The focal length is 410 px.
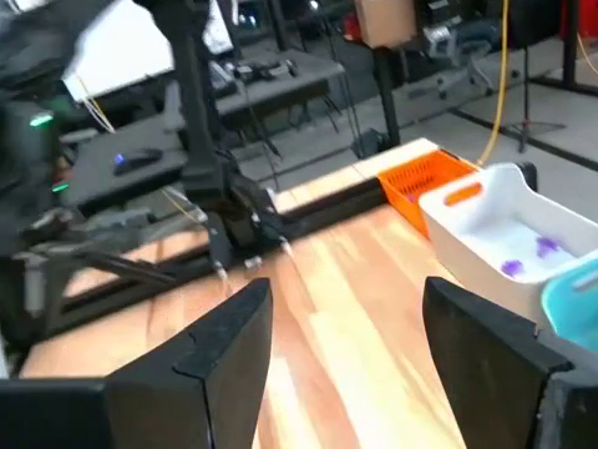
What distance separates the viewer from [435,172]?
2.172 ft

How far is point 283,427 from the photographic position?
387 mm

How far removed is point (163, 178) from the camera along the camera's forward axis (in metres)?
0.98

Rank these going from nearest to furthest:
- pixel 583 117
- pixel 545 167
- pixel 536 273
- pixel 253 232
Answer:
pixel 536 273 < pixel 253 232 < pixel 545 167 < pixel 583 117

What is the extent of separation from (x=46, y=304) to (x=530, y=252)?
0.52 metres

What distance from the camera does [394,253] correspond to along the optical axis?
555 millimetres

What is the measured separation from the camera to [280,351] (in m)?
0.47

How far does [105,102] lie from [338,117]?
1.87 meters

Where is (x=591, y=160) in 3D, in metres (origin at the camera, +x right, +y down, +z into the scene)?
(1.532, -0.336, 2.030)

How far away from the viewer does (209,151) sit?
564 mm

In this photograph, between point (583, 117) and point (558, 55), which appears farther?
point (558, 55)

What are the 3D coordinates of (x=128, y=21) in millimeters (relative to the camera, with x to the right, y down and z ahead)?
(-1076, -1283, 2574)

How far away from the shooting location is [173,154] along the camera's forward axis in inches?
40.00

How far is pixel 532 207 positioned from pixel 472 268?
147mm

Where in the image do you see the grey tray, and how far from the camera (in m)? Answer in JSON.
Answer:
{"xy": [532, 251], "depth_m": 0.471}

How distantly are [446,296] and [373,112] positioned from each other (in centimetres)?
354.8

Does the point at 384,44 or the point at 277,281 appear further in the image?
the point at 384,44

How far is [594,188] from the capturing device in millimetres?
1843
